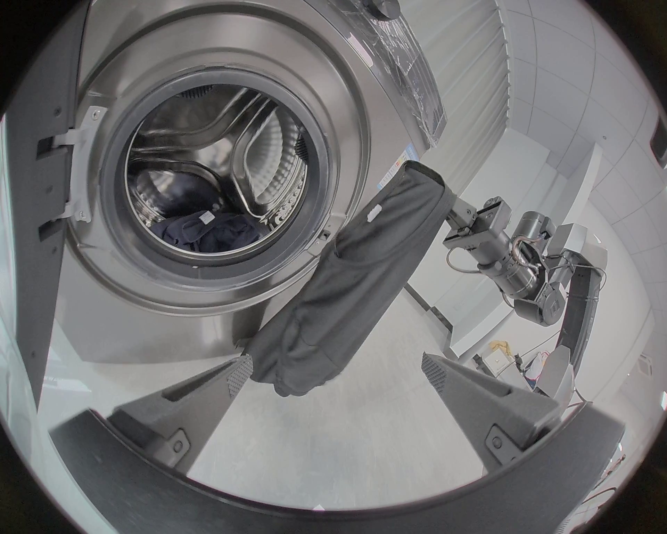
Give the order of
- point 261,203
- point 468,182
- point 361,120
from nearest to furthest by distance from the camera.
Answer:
1. point 361,120
2. point 261,203
3. point 468,182

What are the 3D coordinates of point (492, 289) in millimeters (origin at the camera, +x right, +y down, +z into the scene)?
(2114, 296, 1891)

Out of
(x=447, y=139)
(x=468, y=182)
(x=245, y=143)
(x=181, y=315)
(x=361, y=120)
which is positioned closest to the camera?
(x=361, y=120)

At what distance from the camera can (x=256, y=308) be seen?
15.14 inches

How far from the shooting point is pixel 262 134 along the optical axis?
39.6cm

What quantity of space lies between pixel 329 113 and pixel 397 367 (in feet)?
3.647

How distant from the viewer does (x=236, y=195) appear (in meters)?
0.464

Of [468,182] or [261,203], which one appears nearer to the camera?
[261,203]

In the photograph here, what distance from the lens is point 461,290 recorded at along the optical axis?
6.904ft

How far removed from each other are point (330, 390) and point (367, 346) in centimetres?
41.5

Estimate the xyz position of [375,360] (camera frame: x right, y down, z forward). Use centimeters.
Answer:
(21.7, 48.3, 85.1)

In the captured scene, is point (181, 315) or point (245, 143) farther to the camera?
point (245, 143)

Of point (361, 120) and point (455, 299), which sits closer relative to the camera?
point (361, 120)

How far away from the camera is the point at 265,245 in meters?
0.362

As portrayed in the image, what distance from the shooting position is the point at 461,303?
2126mm

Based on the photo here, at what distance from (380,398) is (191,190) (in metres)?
0.993

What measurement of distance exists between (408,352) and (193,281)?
4.159 ft

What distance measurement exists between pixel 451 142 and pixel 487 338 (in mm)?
1751

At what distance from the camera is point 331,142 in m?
0.223

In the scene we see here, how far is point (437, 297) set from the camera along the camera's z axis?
2.210 m

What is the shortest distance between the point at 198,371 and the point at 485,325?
1.960 meters

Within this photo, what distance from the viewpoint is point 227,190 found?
1.436ft

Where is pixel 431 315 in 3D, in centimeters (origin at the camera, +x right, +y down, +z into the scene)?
(136.2, 66.7, 225.1)
